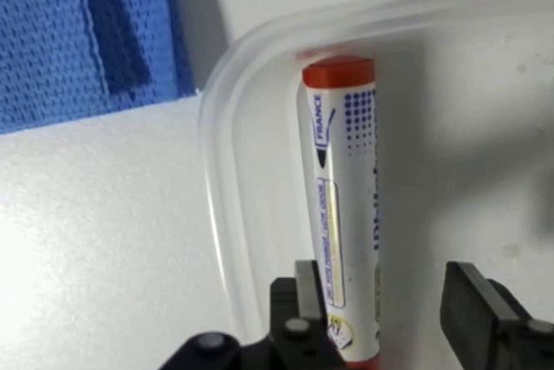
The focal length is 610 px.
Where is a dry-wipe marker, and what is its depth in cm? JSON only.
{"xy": [341, 75], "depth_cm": 16.8}
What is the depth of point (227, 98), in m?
0.20
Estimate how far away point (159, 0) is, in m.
0.18
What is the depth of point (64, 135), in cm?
21.8
